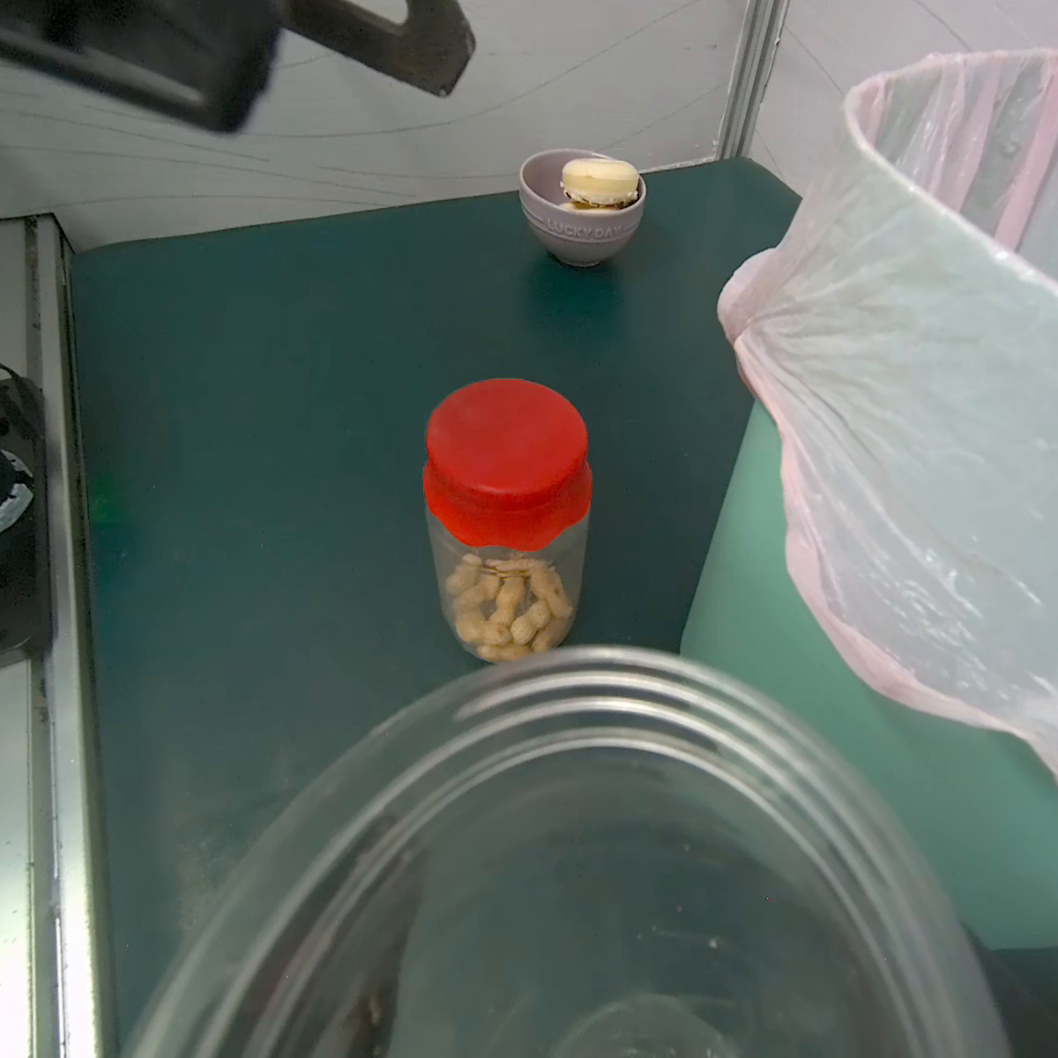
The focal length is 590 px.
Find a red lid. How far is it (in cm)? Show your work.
Position in the image: (507, 479)
Edges: (506, 379), (506, 546)
Size in the image = 546 - 379 = 167 px
Real size ~ 7.2 cm
Depth = focal length * real size / size in the image = 590 * 7.2 / 167 = 25.4 cm
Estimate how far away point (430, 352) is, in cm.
47.9
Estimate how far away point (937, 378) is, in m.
0.118
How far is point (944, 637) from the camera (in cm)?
12.1
